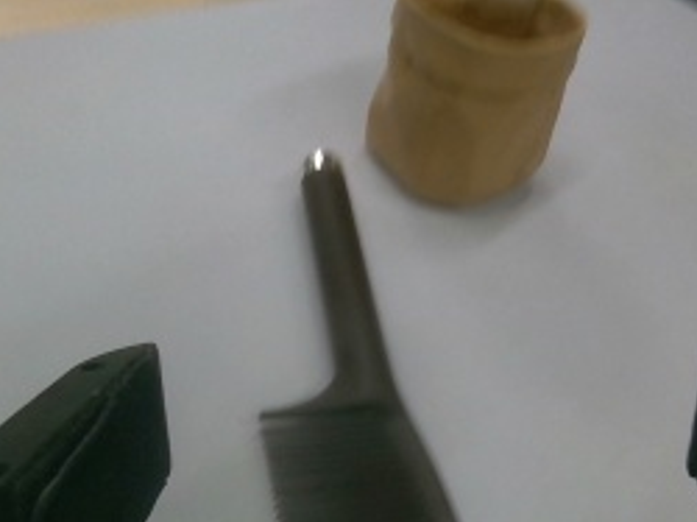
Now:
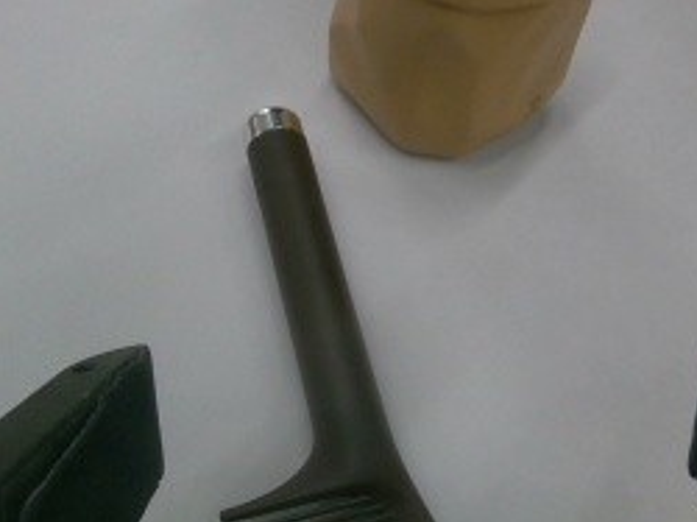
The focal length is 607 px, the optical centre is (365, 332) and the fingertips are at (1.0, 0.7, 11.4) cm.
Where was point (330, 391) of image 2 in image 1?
[351, 339]
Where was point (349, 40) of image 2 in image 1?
[383, 114]
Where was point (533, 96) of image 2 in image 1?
[518, 167]
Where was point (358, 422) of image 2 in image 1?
[371, 365]
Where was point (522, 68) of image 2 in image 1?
[508, 141]
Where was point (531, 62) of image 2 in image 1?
[514, 138]
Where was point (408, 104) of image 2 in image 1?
[423, 160]
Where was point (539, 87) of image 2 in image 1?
[522, 161]
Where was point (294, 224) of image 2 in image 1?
[332, 231]
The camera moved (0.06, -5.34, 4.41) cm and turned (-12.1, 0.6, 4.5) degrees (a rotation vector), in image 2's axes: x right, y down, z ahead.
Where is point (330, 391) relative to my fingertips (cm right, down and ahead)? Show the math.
Same point in image 1: (351, 339)
Lens distortion: small
Corrected for the turn = (351, 339) rotated by (12.1, -0.6, -4.5) degrees = (340, 211)
Parallax in y = 211 - 391 = -180 px
Pixels from centre = 211 - 332 = -121 px
Depth = (focal length × move down - pixels from centre × move ahead) / parallax = (607 × (-5.34) - (-121) × 4.41) / (-180) = (-3241.38 - (-533.61)) / (-180) = -2707.77 / (-180) = 15.0 cm
Right of the camera = (x - centre x) × depth / focal length = (330 - 365) × 15.0 / 607 = -0.9 cm
Down from the camera = (y - centre y) × depth / focal length = (391 - 332) × 15.0 / 607 = 1.5 cm
From the fingertips = (right, down, depth) - fingertips = (-0.9, 1.5, 15.0) - (1.0, 0.7, 11.4) = (-1.9, 0.8, 3.6) cm
Between the fingers? no
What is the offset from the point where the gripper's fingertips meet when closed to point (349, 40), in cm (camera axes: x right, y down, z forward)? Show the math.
Same point in image 1: (383, 114)
Lens distortion: small
Corrected for the turn = (383, 114) rotated by (12.1, -0.6, -4.5) degrees = (354, -46)
Parallax in y = -46 - 40 = -86 px
Pixels from centre = -46 - 332 = -378 px
Depth = (focal length × move down - pixels from centre × move ahead) / parallax = (607 × (-5.34) - (-378) × 4.41) / (-86) = (-3241.38 - (-1666.98)) / (-86) = -1574.4 / (-86) = 18.3 cm
Right of the camera = (x - centre x) × depth / focal length = (349 - 365) × 18.3 / 607 = -0.5 cm
Down from the camera = (y - centre y) × depth / focal length = (40 - 332) × 18.3 / 607 = -8.8 cm
From the fingertips = (right, down, depth) - fingertips = (-0.5, -8.8, 18.3) - (1.0, 0.7, 11.4) = (-1.5, -9.5, 6.9) cm
Between the fingers? no
